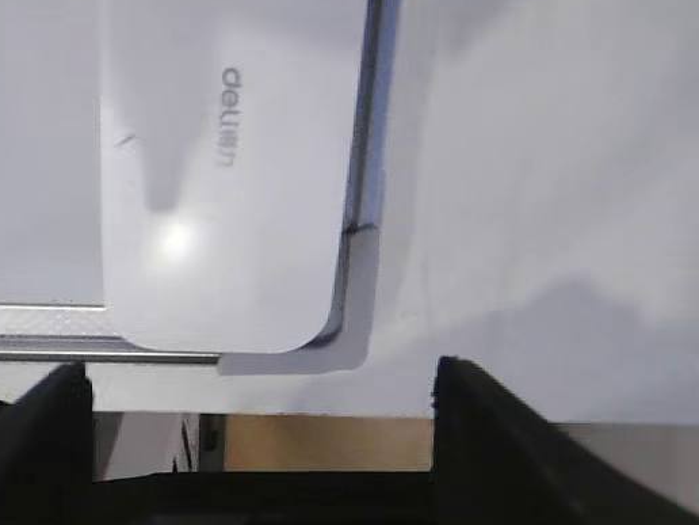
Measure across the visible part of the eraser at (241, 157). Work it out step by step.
Actual size ≈ 6.0 cm
Opposite edges: (102, 155), (350, 159)
Apparent size = √((350 - 102)² + (159 - 155)²) = 248 px
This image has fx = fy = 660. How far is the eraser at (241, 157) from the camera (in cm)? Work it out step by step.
Depth = focal length · actual size / apparent size = 660 · 6.0 / 248 = 16.0 cm
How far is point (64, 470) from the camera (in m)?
0.10
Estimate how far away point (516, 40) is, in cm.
20.0
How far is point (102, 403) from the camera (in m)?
0.23
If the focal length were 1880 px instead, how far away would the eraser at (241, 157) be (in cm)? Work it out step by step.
Depth = focal length · actual size / apparent size = 1880 · 6.0 / 248 = 45.5 cm
